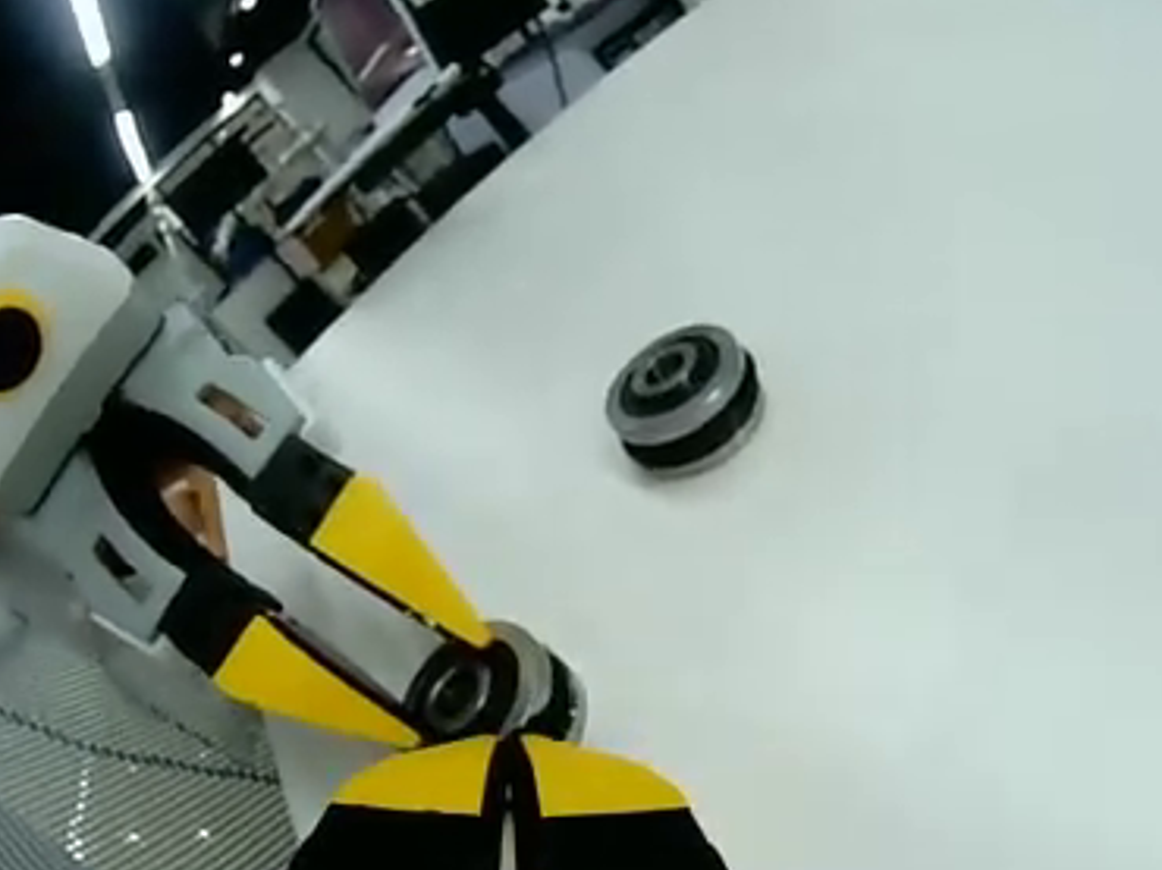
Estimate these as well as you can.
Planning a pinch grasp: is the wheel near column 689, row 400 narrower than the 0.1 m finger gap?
Yep.
